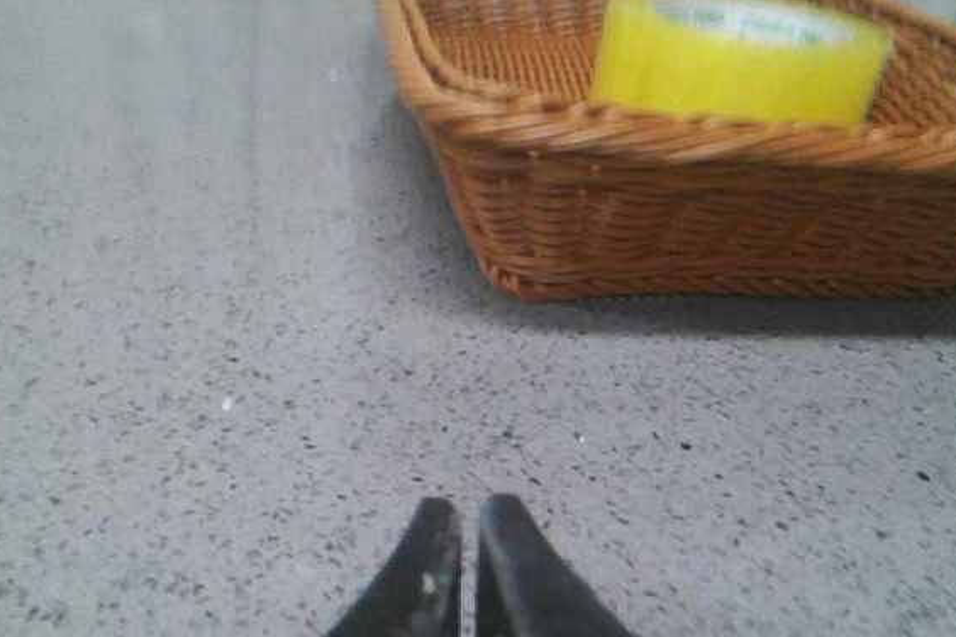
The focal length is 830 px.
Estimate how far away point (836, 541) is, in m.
0.187
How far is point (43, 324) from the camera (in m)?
0.219
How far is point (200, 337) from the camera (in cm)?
22.1
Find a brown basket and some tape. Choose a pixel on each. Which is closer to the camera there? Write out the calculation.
Brown basket: pixel (585, 199), depth ≈ 21.6 cm
Tape: pixel (721, 53), depth ≈ 28.8 cm
Depths: 21.6 < 28.8
Closer: brown basket
